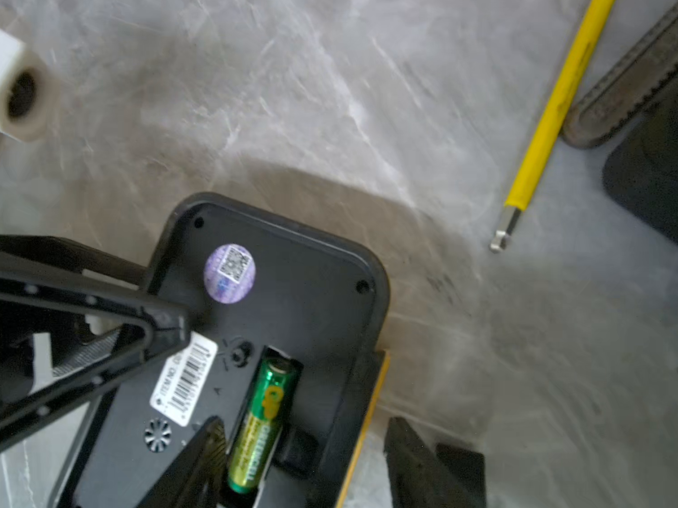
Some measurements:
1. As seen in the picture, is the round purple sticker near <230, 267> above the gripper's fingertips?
Yes
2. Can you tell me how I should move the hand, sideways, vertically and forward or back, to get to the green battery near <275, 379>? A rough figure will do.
Left: 11 mm / up: 1 mm / forward: 20 mm
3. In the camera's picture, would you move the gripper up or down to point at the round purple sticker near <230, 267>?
Up
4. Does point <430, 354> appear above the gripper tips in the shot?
Yes
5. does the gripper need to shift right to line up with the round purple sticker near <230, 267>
No
